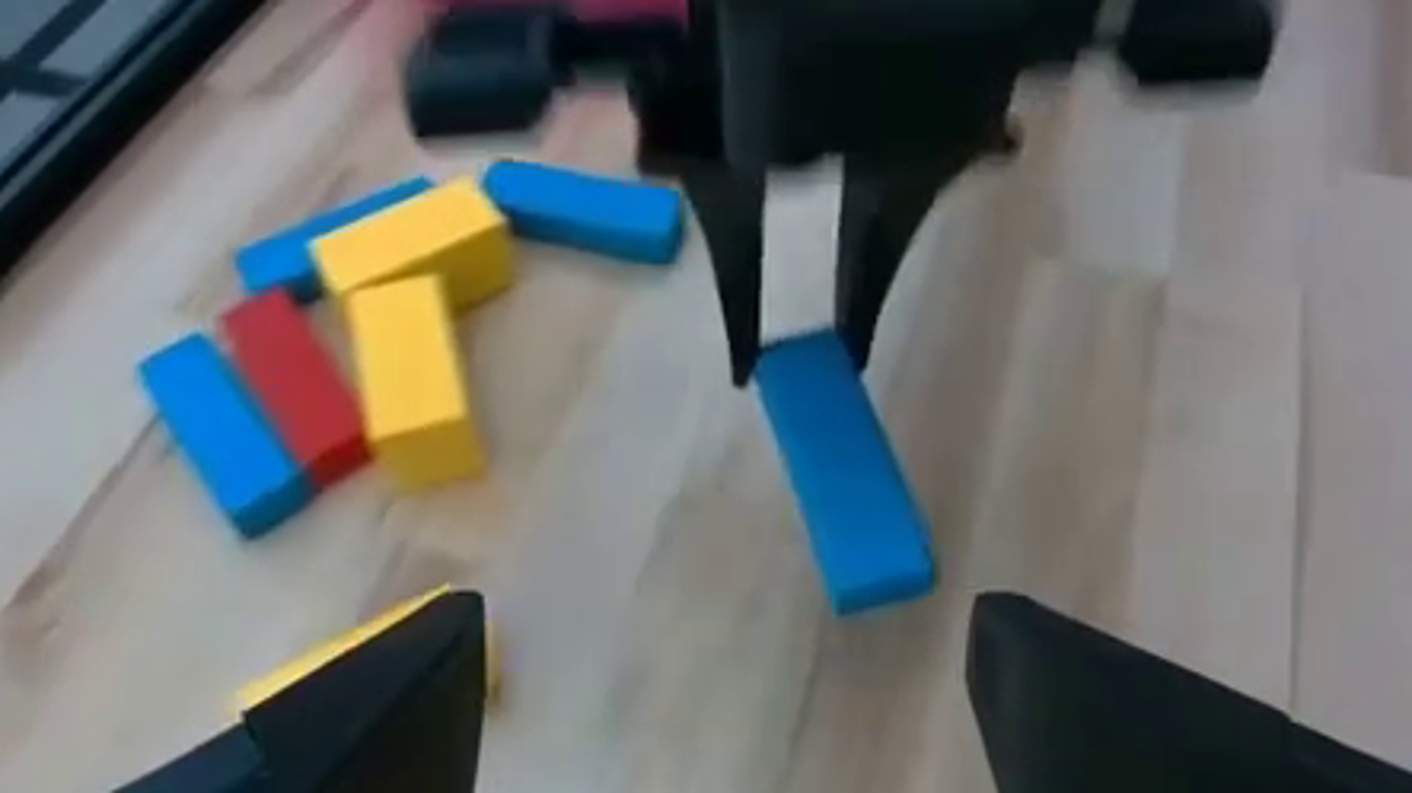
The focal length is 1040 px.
Q1. how wide the red block located at (298, 386) is?
A1. About 2.6 centimetres

Q2. how wide the blue block located at (871, 549) is?
A2. About 2.6 centimetres

Q3. Which one's further back, the yellow block located at (441, 234) or the blue block located at (871, 549)?
A3. The yellow block

